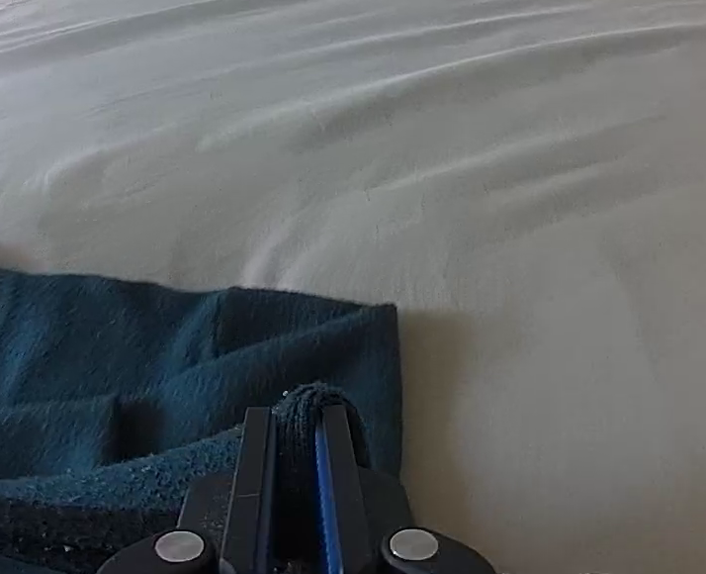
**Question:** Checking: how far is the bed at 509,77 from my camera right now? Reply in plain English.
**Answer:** Roughly 43.3cm from the viewpoint.

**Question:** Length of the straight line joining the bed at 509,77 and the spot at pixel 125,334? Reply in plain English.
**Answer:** Around 32.4cm, point to point.

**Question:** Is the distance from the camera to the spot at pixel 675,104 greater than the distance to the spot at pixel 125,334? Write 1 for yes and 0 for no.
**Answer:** 1

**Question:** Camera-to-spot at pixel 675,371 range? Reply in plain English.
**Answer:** Roughly 26.2cm.

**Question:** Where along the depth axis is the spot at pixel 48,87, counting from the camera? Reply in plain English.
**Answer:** Approximately 51.0cm.

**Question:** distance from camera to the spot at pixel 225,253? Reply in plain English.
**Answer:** Close to 33.5cm.

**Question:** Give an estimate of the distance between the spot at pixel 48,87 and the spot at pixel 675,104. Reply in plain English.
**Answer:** About 53.9cm.

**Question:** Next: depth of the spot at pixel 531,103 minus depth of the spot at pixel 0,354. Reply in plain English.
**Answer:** Depth difference is 12.7cm.

